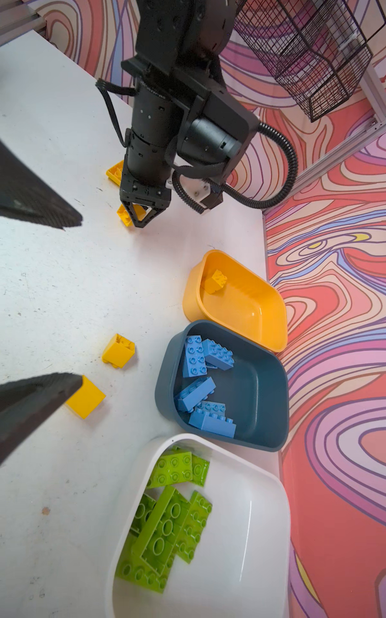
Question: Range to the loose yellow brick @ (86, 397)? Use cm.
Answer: 25.6 centimetres from the camera.

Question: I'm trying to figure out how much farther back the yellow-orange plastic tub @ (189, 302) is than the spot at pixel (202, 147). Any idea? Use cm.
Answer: Estimated 17.2 centimetres.

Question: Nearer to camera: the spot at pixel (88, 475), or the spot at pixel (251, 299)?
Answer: The spot at pixel (88, 475) is in front.

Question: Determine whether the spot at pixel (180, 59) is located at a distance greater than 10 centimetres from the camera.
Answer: Yes.

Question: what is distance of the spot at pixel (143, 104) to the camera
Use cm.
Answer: Estimated at 22.3 centimetres.

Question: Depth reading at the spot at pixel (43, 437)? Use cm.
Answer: Roughly 24.7 centimetres.

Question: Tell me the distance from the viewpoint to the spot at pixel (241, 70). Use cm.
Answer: Somewhere near 53.6 centimetres.

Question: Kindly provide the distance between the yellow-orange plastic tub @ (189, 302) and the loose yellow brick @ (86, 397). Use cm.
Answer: They're about 21.1 centimetres apart.

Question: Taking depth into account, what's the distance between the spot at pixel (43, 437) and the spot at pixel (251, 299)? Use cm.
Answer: Estimated: 45.7 centimetres.

